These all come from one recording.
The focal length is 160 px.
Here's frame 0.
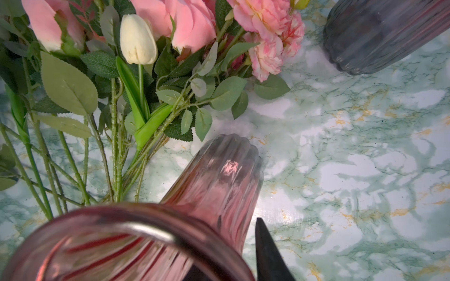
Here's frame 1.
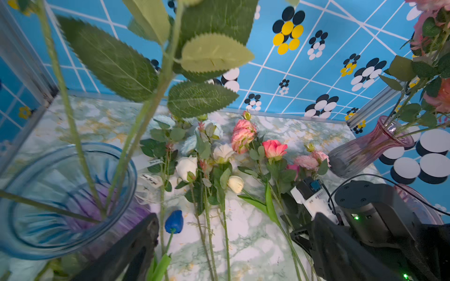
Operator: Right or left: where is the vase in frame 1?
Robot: right
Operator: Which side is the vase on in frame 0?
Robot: right
